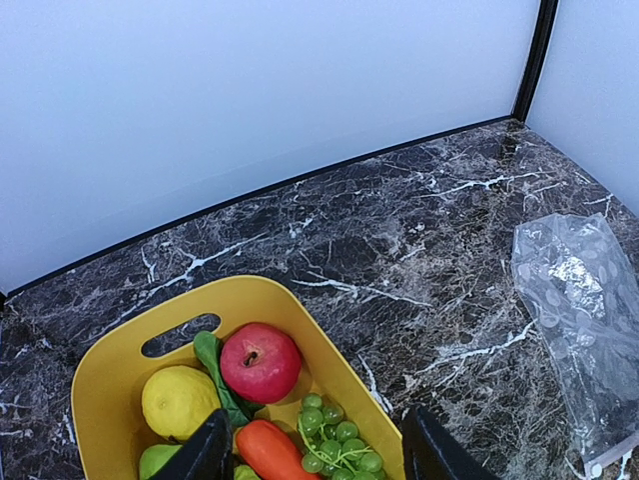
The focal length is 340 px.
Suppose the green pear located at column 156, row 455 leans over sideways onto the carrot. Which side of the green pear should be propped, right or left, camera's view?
right
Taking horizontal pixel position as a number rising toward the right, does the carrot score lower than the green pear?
no
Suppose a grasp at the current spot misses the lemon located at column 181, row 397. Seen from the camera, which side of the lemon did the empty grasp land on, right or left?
right
